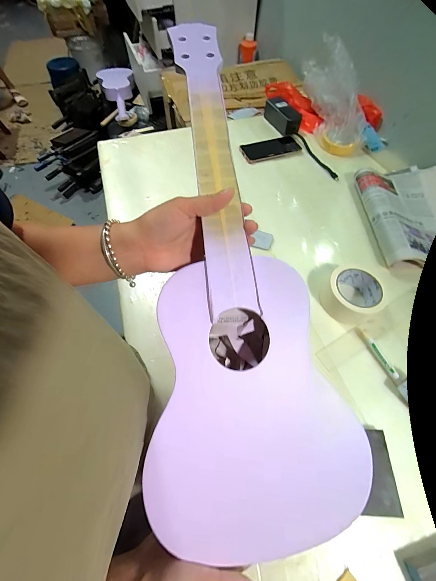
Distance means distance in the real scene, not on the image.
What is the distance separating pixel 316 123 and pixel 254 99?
0.273 metres

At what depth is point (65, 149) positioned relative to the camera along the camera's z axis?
5.314 ft

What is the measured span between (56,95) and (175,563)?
2628mm

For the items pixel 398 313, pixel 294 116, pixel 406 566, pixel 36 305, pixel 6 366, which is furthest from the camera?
pixel 294 116

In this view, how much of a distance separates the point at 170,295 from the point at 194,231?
7.4 cm

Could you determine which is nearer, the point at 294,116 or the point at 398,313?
the point at 398,313

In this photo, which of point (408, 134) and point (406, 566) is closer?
point (406, 566)

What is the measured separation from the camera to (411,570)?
29.4cm

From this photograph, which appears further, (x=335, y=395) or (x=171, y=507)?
(x=335, y=395)

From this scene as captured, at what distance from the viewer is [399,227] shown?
51.6cm

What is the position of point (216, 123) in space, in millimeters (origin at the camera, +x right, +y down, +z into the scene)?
(-1, -179, 270)

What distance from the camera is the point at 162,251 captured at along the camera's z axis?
0.816 ft

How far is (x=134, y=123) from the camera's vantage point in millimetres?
1389

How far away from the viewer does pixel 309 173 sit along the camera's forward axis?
25.80 inches

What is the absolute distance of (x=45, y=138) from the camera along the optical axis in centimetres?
209.4

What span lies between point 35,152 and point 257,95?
75.88 inches

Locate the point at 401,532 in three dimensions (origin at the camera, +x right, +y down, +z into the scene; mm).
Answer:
(229, 303, 316)

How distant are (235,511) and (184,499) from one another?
48mm

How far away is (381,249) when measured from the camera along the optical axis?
514mm

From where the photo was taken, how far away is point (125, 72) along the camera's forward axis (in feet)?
4.906

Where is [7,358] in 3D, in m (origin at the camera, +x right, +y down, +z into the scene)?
(-0.101, 0.032, 0.121)

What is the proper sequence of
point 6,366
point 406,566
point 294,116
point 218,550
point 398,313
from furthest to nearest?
point 294,116 > point 398,313 > point 406,566 > point 218,550 > point 6,366

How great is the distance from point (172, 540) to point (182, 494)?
0.108 feet
